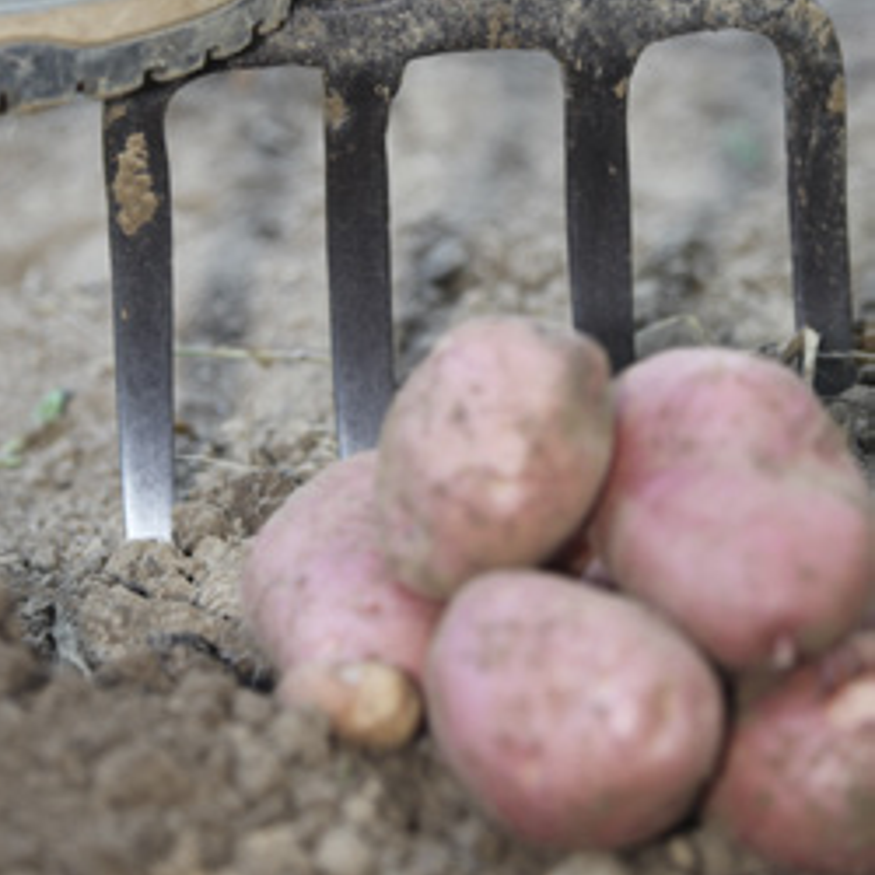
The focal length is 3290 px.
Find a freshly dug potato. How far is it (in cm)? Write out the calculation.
Location: (572, 712)
Edges: (442, 621), (698, 796)
Apparent size = √((698 − 442)² + (796 − 621)²) = 310 px
Actual size ≈ 7.4 cm
Depth = focal length × actual size ÷ apparent size = 3290 × 7.4 ÷ 310 = 78.5 cm
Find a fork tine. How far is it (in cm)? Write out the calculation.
Location: (141, 306)
Edges: (138, 92), (148, 537)
Apparent size = √((148 − 138)² + (537 − 92)²) = 445 px
Actual size ≈ 13.5 cm
Depth = focal length × actual size ÷ apparent size = 3290 × 13.5 ÷ 445 = 99.8 cm
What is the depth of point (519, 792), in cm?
79.2
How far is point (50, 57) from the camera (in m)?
0.945
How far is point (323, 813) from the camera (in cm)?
82.5
